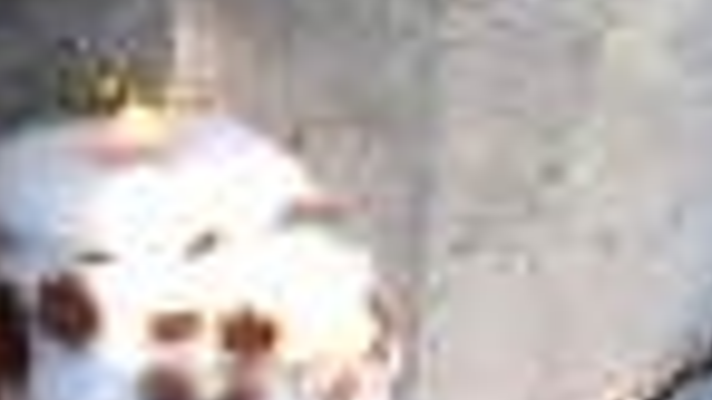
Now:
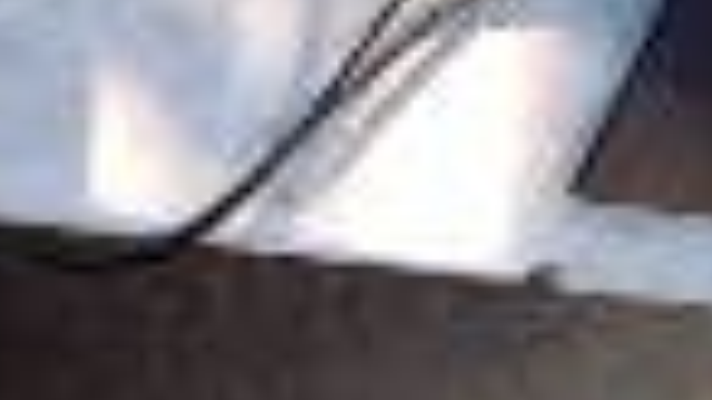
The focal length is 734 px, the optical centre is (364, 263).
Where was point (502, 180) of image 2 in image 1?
out of view
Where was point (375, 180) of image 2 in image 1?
out of view
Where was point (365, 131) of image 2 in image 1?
out of view
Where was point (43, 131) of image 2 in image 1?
out of view
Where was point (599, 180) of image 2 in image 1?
out of view
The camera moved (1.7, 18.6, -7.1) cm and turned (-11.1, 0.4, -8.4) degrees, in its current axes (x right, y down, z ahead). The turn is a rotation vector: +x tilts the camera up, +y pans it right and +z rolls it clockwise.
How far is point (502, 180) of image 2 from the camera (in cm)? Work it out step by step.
In image 1: out of view, so can't triangulate
Depth by eye ≈ 46.5 cm
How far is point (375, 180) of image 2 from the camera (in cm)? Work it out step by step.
In image 1: out of view, so can't triangulate
Depth by eye ≈ 43.0 cm
